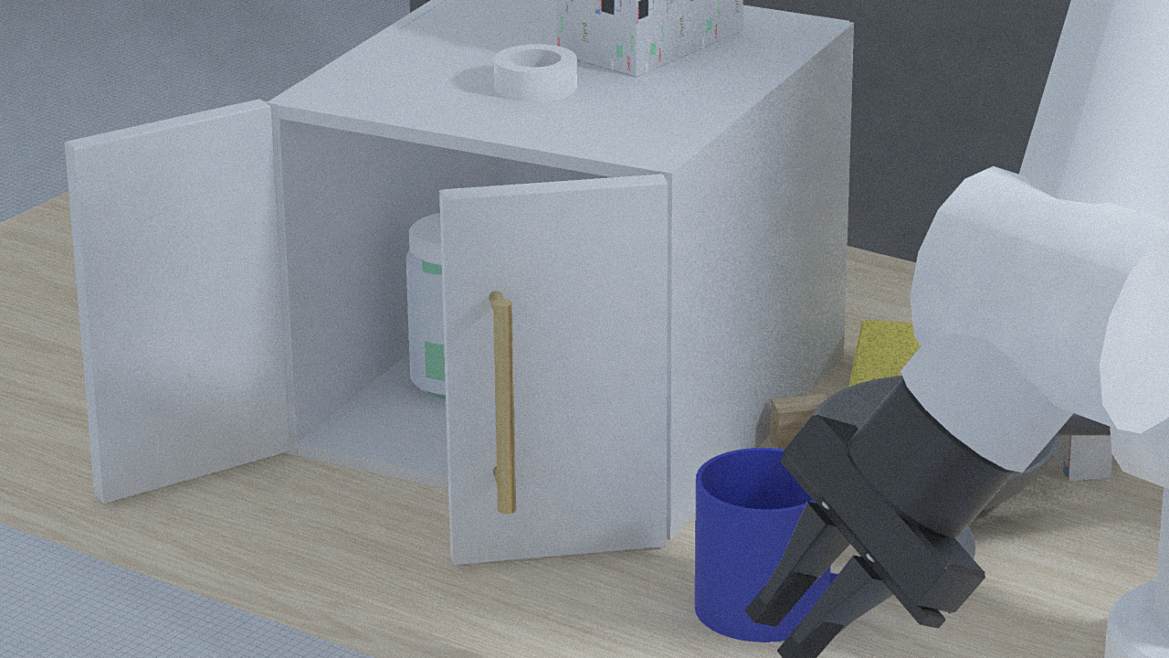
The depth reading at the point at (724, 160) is 6.0 feet.
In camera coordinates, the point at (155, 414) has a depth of 6.3 feet.
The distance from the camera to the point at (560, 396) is 5.9 feet.
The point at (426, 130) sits 6.0 feet from the camera.
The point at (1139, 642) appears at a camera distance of 5.5 feet.
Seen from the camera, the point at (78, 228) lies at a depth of 6.0 feet.
